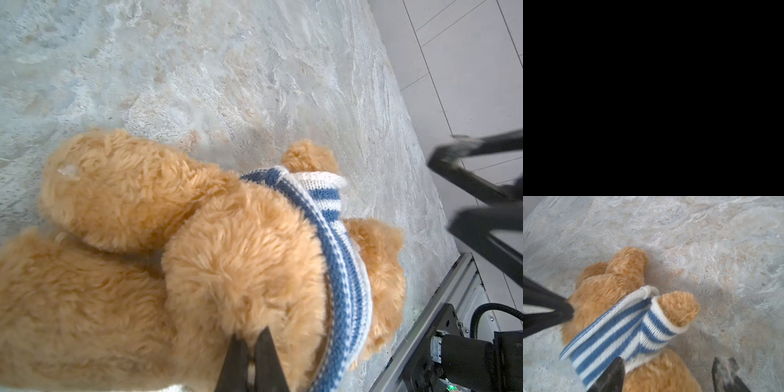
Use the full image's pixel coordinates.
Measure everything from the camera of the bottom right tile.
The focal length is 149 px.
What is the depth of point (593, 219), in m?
0.40
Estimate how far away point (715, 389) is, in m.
0.08
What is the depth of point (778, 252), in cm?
24.4
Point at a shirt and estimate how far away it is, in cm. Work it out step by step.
Location: (617, 335)
Endpoints: (578, 376), (661, 309)
Span in the image = √((661 - 578)² + (376 - 309)²) = 107 px
Real span ≈ 10.7 cm
Depth = focal length × real span / span in the image = 149 × 10.7 / 107 = 14.9 cm
